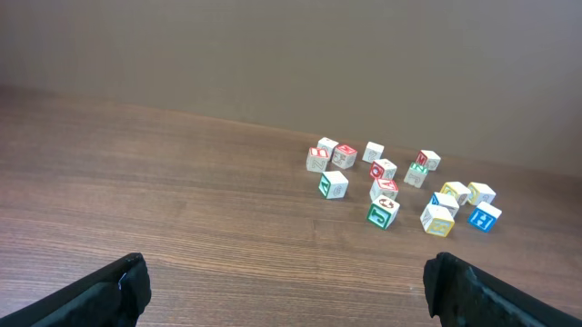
In this image, the depth of the surface at (337, 270) is roughly 12 inches.
Looking at the surface at (163, 184) and the surface at (215, 305), the camera sits closer to the surface at (215, 305).
Looking through the camera, the surface at (94, 170) is about 15 inches away.
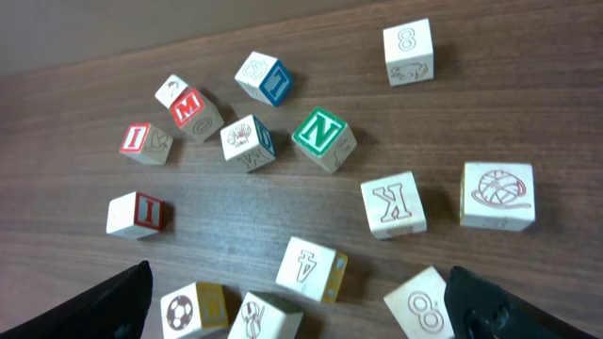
In this image, the depth of the surface at (343, 128) is roughly 8 inches.
Looking at the surface at (113, 153) and the surface at (375, 73), the camera sits closer to the surface at (375, 73).
Looking through the camera, the surface at (21, 130) is about 17 inches away.
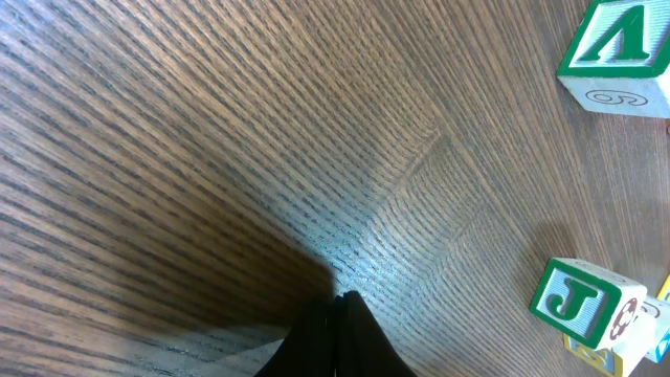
In this image, the depth of the surface at (616, 286) is roughly 5 inches.
Looking at the surface at (214, 237) and the surface at (551, 24), the camera sits closer to the surface at (214, 237).
Looking through the camera, the surface at (268, 265) is about 3 inches away.
